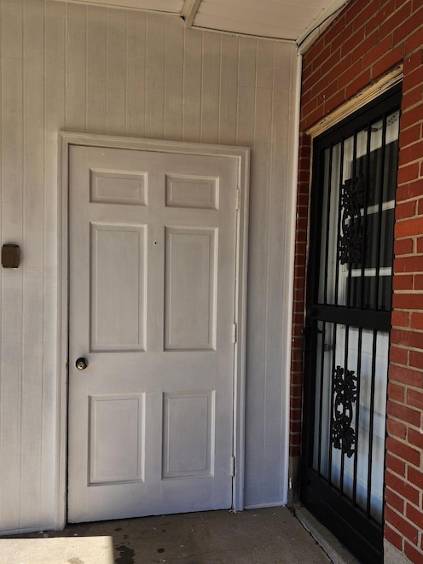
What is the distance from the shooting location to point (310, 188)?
2827mm

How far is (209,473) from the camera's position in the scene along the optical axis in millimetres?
2728

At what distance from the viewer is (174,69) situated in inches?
106

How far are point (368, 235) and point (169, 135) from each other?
4.10 feet

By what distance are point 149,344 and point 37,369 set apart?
634mm

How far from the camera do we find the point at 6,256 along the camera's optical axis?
8.01 feet

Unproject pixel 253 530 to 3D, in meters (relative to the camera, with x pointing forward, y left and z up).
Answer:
(2.54, -0.24, -1.41)

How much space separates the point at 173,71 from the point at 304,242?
1252 mm

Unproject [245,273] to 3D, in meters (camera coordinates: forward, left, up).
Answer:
(2.76, -0.20, 0.05)

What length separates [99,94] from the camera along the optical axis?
258 cm

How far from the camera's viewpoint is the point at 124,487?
259cm

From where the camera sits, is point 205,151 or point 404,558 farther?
point 205,151

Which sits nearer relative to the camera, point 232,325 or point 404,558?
point 404,558

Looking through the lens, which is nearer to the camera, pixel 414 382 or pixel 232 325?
pixel 414 382

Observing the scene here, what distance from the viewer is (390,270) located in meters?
2.12

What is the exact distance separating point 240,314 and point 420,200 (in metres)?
1.25

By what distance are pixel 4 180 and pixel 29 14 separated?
88 centimetres

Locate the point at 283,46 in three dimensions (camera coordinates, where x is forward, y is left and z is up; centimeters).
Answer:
(286, -43, 141)

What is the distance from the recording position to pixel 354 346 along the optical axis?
2.38 m

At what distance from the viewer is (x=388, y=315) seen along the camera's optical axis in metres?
2.05

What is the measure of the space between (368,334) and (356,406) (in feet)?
1.28
